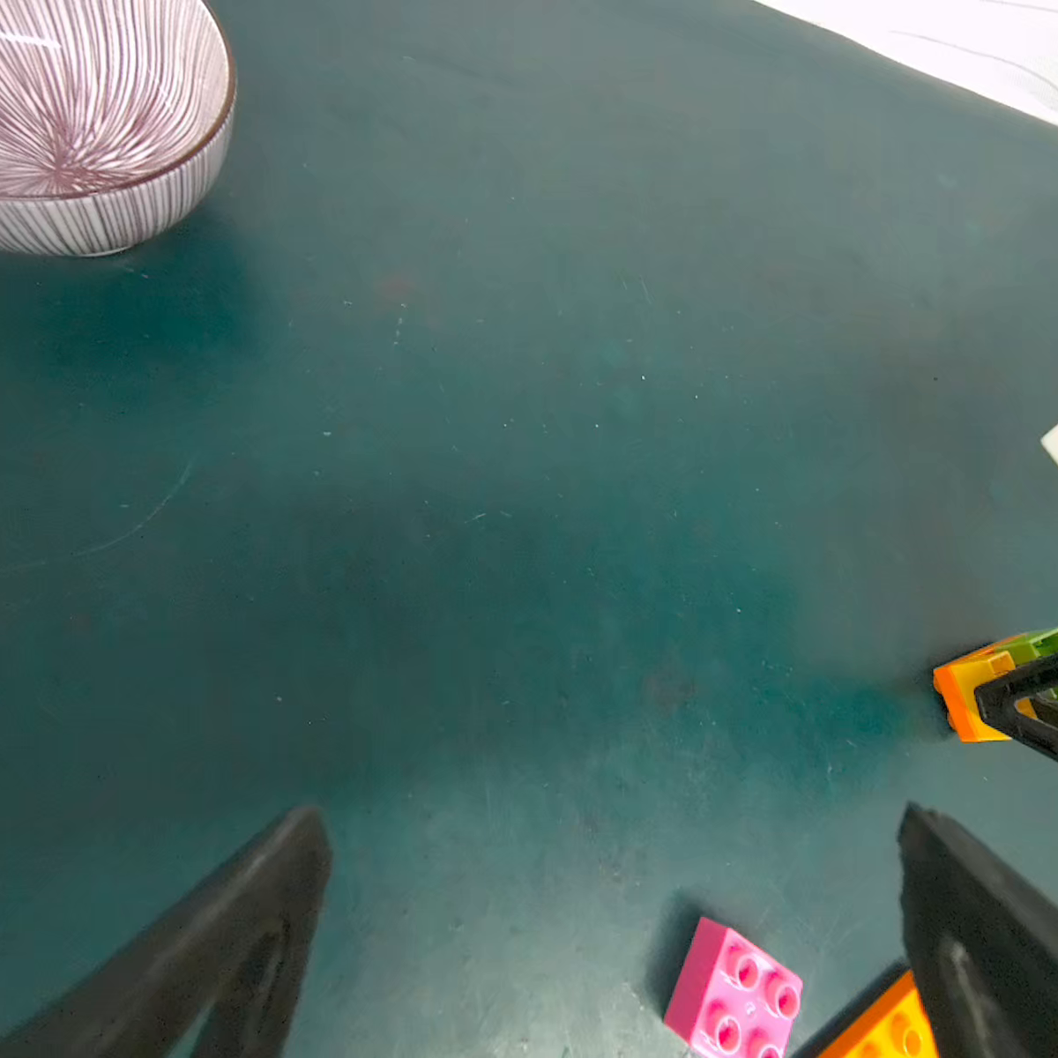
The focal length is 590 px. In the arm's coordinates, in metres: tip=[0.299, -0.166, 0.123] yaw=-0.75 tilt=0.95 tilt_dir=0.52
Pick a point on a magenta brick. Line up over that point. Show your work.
Magenta brick: at (733, 994)
Going straight down, the gripper lands at: (487, 822)
Offset right in the image ≈ 0.076 m
Offset up in the image ≈ -0.045 m
Image right, in the arm's axes = (cos(yaw), sin(yaw)) = (cos(-0.75), sin(-0.75)) = (0.732, -0.682)
Image up, in the arm's axes = (-sin(yaw), cos(yaw)) = (0.682, 0.732)
Move = offset right × image right + offset up × image up = 0.076 × (0.732, -0.682) + (-0.045) × (0.682, 0.732) = (0.025, -0.085) m
Target = tip + move = (0.299, -0.166) + (0.025, -0.085) = (0.324, -0.251) m
Length of the move = √(0.025² + (-0.085)²) = 0.089 m
Lined up before moving (within 0.02 m)? 0.089 ≥ 0.02, so no
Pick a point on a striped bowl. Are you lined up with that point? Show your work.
Striped bowl: at (11, 118)
Going straight down, the gripper lands at: (487, 822)
Offset right in the image ≈ -0.180 m
Offset up in the image ≈ 0.204 m
Image right, in the arm's axes = (cos(yaw), sin(yaw)) = (cos(-0.75), sin(-0.75)) = (0.732, -0.682)
Image up, in the arm's axes = (-sin(yaw), cos(yaw)) = (0.682, 0.732)
Move = offset right × image right + offset up × image up = -0.180 × (0.732, -0.682) + 0.204 × (0.682, 0.732) = (0.007, 0.272) m
Target = tip + move = (0.299, -0.166) + (0.007, 0.272) = (0.306, 0.106) m
Length of the move = √(0.007² + 0.272²) = 0.272 m
Lined up (within 0.02 m)? 0.272 ≥ 0.02, so no
